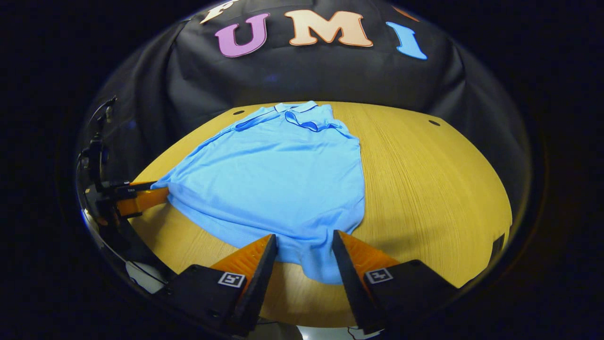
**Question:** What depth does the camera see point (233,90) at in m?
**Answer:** 0.586 metres

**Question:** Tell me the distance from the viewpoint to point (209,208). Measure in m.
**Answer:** 0.181 metres

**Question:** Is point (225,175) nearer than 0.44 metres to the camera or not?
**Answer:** Yep

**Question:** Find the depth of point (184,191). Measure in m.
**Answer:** 0.206 metres

